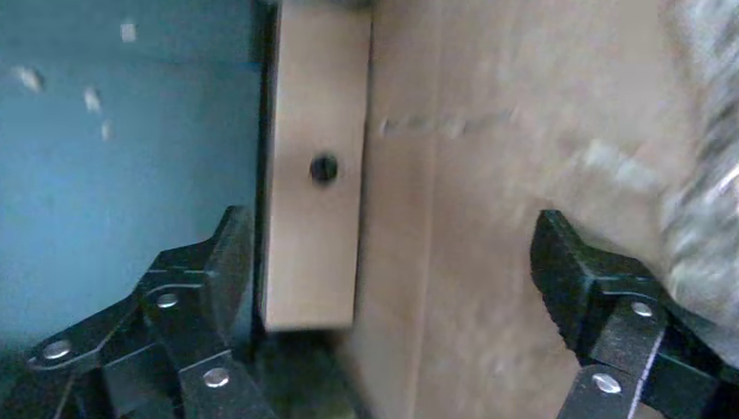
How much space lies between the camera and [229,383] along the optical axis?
0.277 ft

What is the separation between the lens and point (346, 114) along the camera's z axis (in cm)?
30.0

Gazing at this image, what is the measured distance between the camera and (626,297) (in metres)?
0.112

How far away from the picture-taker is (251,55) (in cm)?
31.4

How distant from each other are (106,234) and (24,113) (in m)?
0.081

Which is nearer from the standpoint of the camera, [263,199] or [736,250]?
[736,250]

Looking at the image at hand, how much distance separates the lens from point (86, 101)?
296 mm

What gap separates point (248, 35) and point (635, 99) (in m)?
0.238

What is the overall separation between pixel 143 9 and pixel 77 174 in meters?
0.103

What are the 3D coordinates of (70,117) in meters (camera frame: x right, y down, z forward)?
(-0.172, -0.053, 0.295)

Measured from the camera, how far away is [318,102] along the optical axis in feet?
0.968

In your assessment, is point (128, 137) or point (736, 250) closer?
point (736, 250)

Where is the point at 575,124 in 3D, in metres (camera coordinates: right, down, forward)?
(0.059, -0.024, 0.149)

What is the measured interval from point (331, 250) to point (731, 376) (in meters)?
0.232

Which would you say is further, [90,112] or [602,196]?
[90,112]

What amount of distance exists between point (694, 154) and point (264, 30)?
254 millimetres

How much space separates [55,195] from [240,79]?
0.127 meters

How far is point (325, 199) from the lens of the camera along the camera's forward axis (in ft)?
0.997

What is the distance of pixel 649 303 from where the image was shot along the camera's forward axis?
111 millimetres

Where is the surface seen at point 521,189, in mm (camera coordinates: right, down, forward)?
(50, -7, 172)

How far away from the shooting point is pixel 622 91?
5.29 inches
